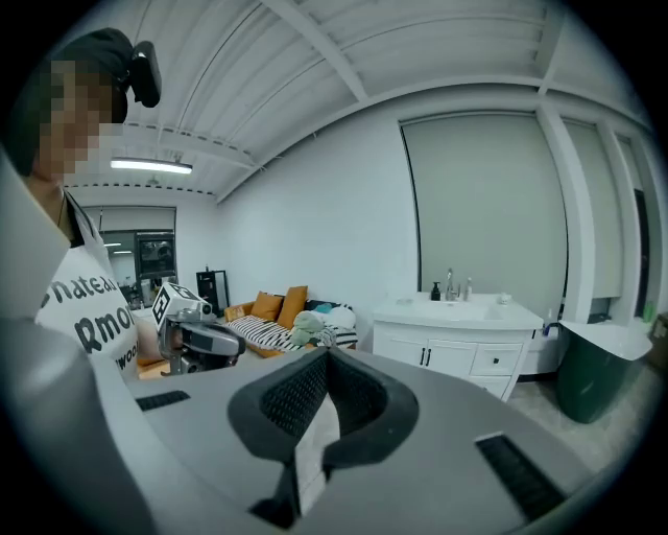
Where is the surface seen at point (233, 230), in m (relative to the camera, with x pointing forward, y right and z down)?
(2.830, -2.002, -0.789)

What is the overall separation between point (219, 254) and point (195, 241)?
63.0cm

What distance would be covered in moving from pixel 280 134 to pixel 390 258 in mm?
2102

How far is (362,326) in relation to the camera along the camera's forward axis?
1.514m

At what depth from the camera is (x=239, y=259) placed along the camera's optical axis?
2733 millimetres

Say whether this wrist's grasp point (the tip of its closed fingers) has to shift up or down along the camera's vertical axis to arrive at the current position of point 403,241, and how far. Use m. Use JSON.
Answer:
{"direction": "up", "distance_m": 0.286}

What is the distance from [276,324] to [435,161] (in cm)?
238.8

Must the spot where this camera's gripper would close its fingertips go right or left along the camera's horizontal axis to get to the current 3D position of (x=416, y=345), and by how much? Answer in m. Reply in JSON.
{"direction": "right", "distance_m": 0.512}

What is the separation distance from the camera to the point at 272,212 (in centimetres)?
211.6

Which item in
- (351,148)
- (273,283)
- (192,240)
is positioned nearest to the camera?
(351,148)

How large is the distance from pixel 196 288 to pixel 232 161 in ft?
9.058

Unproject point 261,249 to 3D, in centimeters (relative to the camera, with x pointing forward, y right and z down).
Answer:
(230.6, -109.8, -31.3)

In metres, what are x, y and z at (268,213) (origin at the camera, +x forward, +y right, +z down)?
(2.169, -0.943, -0.827)

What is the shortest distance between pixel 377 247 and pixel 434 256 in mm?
535

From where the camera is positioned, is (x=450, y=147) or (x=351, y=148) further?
(x=351, y=148)

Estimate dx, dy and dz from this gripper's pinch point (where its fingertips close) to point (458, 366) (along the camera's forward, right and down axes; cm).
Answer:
(57.7, 74.3, 51.1)

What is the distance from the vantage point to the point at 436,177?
116.8 centimetres

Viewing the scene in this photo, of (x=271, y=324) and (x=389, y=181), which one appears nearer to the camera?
(x=389, y=181)

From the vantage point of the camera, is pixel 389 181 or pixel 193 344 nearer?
pixel 193 344

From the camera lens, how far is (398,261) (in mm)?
1292

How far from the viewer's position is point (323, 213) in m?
1.659

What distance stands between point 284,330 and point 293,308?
0.262 m

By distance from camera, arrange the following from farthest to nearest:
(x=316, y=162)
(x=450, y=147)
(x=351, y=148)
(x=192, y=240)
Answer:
(x=192, y=240) > (x=316, y=162) > (x=351, y=148) > (x=450, y=147)

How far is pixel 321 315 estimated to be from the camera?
4.845 ft

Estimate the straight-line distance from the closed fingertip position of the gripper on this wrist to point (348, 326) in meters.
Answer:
1.313

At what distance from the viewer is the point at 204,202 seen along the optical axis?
9.476 ft

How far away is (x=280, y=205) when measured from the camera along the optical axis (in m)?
2.022
